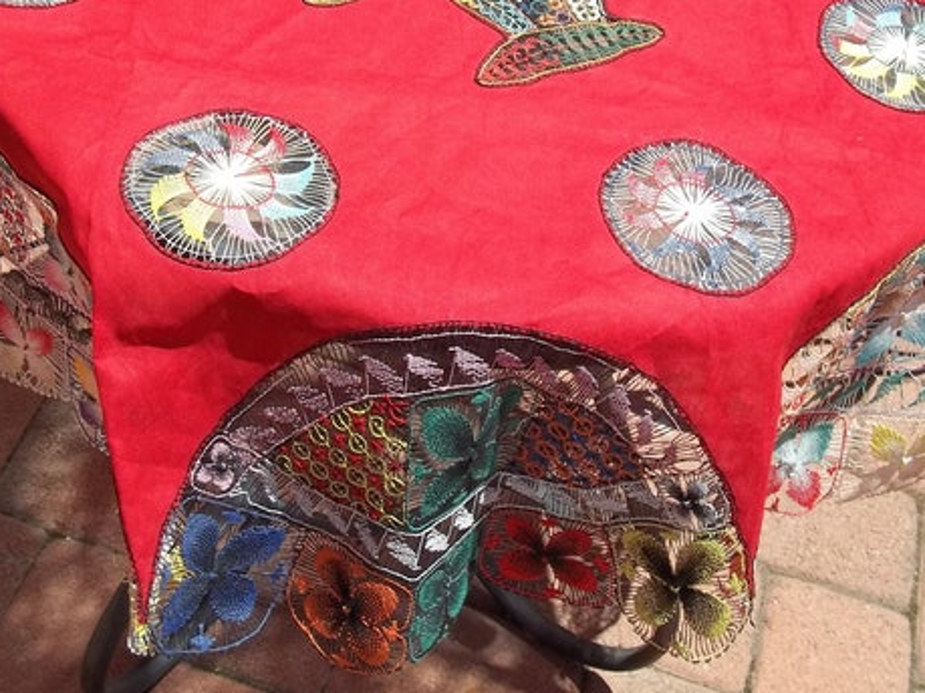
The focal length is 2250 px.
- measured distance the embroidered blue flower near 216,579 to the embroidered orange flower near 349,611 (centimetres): 9.6
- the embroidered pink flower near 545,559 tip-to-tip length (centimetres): 9.3
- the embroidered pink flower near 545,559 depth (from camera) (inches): 64.5
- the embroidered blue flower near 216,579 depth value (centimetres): 154.5
